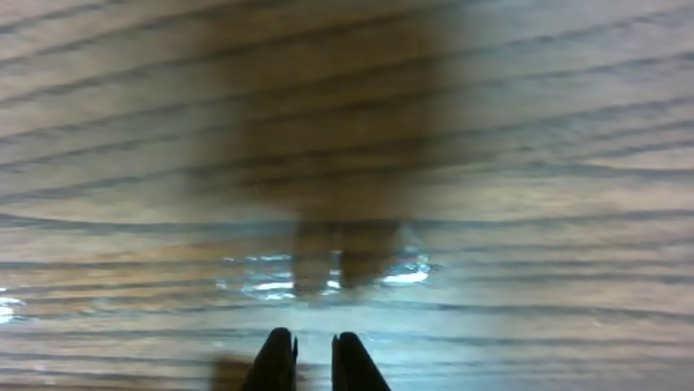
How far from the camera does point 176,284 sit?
0.353ft

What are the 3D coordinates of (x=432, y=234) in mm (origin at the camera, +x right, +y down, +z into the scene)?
(19, 9, 100)

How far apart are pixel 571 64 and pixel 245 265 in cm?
8.2

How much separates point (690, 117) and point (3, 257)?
6.26 inches

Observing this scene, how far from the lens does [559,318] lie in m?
0.107

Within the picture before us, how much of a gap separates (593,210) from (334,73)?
62 millimetres

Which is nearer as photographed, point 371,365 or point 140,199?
point 371,365

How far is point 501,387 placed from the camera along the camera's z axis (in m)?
0.115

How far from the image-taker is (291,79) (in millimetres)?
89

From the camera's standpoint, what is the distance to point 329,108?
0.297 feet

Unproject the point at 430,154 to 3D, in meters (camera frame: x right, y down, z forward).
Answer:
(0.018, -0.009, 0.093)

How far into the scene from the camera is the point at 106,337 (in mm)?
115

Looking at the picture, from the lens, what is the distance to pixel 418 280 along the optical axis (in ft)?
0.343

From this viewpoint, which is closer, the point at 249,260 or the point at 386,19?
the point at 386,19

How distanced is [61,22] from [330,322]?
90 mm

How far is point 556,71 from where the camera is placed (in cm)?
8.6

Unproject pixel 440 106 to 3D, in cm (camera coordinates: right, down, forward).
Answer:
(1.9, -1.8, 9.0)

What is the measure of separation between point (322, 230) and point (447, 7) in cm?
5.3

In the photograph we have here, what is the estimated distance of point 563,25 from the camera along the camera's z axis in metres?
0.083

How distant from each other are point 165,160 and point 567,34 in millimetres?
86
